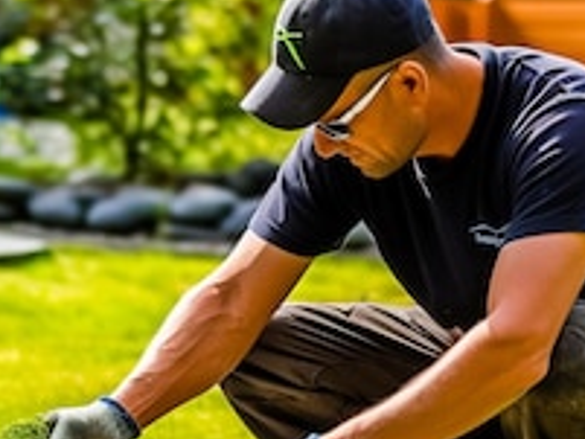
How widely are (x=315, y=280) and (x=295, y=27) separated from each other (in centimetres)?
467

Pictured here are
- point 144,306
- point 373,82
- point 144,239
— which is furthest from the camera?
point 144,239

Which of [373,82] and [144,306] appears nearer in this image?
[373,82]

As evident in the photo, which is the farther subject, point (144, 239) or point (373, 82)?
point (144, 239)

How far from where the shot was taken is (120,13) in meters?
10.8

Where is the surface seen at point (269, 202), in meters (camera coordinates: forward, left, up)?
(4.44, 0.04, 0.03)

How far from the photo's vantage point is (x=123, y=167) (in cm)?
1114

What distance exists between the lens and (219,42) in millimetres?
11012

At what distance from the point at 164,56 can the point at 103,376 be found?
4474 millimetres

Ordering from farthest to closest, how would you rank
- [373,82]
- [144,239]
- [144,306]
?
[144,239] → [144,306] → [373,82]

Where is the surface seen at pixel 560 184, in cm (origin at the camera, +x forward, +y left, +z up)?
(399, -43, 6)

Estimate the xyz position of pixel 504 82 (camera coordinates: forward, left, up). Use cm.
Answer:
(422, -36, 23)

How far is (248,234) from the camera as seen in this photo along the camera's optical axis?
14.7 feet

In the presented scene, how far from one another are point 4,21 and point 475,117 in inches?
292

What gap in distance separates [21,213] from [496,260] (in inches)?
260

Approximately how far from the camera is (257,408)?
4.63 meters

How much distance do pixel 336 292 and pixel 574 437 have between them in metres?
4.23

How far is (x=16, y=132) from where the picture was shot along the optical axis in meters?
11.7

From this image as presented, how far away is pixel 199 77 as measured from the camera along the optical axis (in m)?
10.9

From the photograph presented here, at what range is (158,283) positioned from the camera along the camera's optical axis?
335 inches

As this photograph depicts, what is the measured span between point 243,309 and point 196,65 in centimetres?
652

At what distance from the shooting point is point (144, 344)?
715cm
